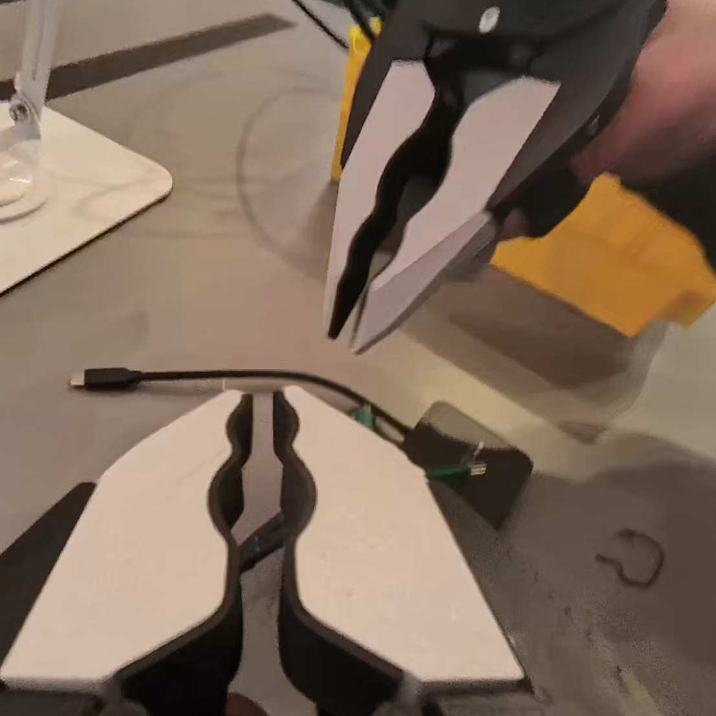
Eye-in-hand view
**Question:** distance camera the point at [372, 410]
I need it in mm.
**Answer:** Looks like 292 millimeters.

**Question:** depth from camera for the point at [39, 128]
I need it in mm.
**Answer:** 375 millimeters from the camera.

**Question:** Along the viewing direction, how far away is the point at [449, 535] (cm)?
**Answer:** Roughly 8.3 centimeters from the viewpoint.

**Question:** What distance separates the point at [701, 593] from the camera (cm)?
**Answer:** 27.8 centimeters from the camera.

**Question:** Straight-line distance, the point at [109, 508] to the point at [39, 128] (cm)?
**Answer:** I'd say 40.1 centimeters.

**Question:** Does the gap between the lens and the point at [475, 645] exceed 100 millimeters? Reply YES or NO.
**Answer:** NO

